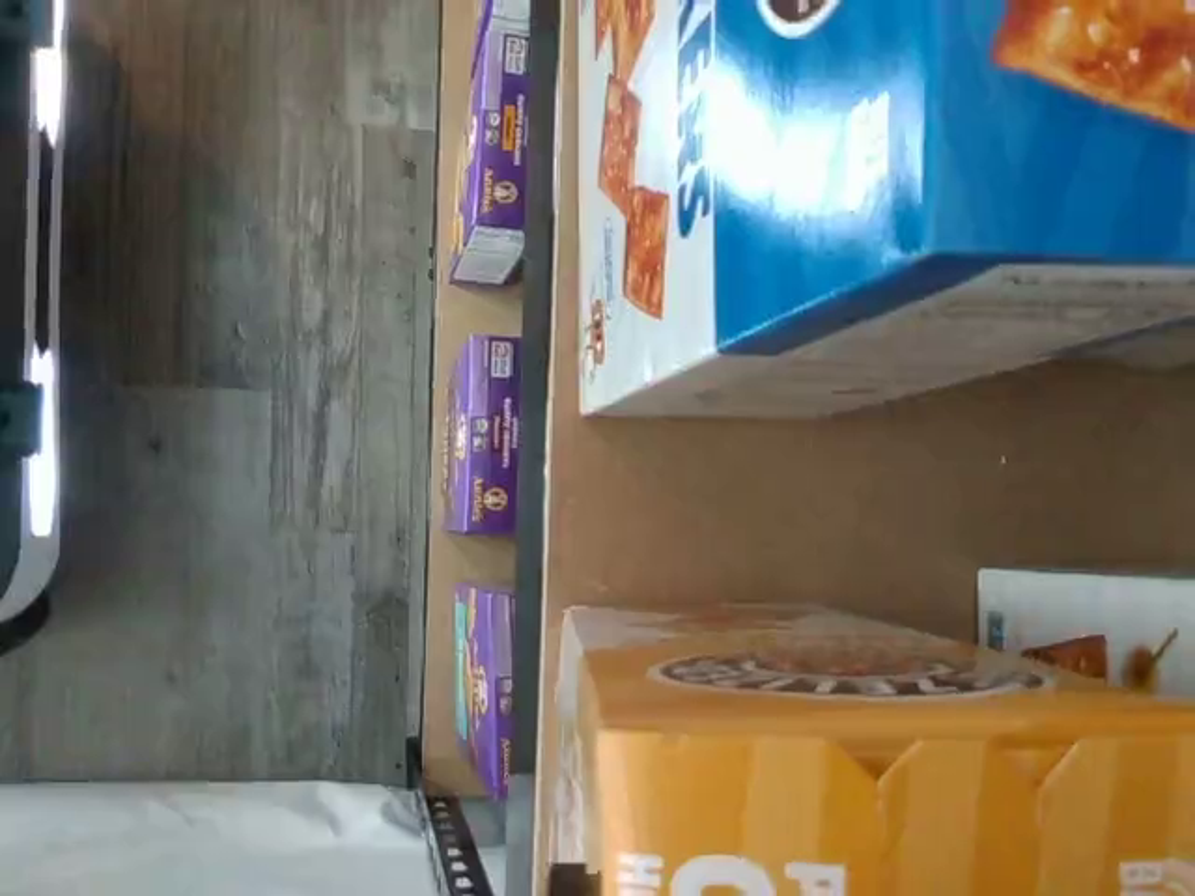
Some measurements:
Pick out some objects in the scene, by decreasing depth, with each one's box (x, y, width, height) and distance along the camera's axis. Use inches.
- purple box: [450, 17, 78, 269]; 32.7 in
- purple box: [457, 584, 56, 215]; 30.9 in
- purple box: [443, 336, 76, 200]; 30.5 in
- white box: [978, 569, 217, 129]; 13.0 in
- blue cracker box: [575, 0, 620, 416]; 6.6 in

